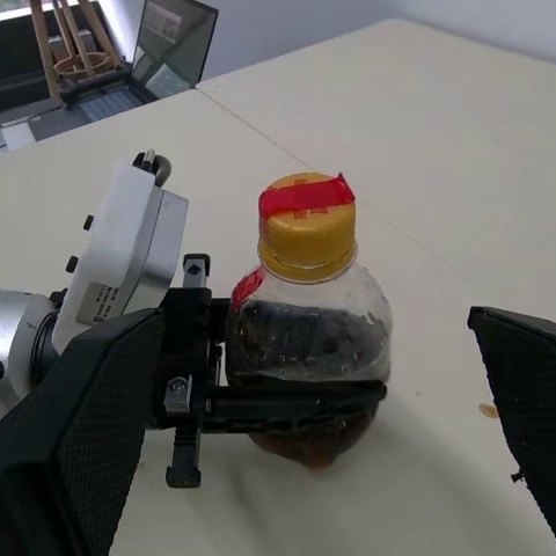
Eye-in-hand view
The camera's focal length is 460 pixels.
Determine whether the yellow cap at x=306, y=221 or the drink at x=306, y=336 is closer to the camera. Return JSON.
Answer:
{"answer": "yellow cap"}
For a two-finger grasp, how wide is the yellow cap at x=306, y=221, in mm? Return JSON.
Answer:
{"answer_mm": 28}
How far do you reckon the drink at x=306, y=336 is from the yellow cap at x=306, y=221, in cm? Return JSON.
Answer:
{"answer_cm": 4.9}
